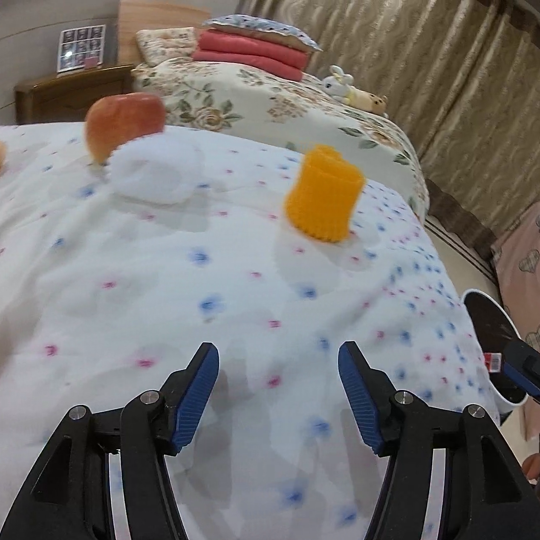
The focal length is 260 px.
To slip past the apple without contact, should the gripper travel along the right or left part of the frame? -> Right
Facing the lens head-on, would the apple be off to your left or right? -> Right
